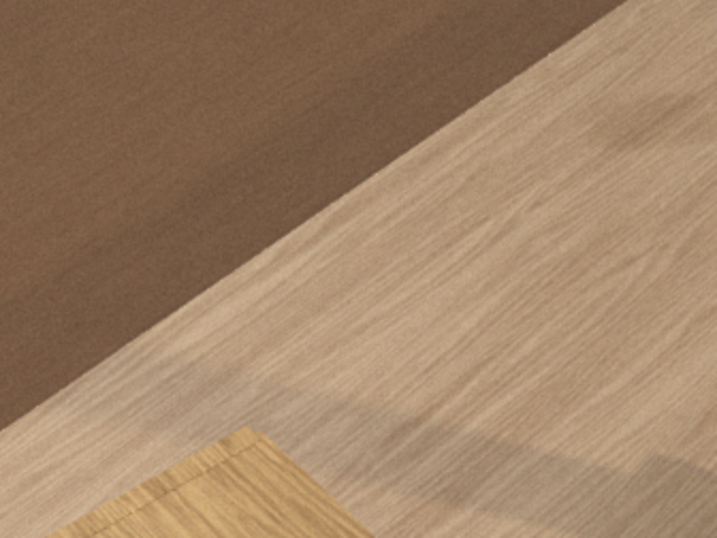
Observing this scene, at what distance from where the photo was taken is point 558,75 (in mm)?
1478

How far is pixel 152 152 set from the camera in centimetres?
275.0

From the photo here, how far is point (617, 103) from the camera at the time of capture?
145.3 centimetres

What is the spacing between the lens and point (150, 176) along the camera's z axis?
2.711 metres

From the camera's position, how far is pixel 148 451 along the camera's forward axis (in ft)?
3.887
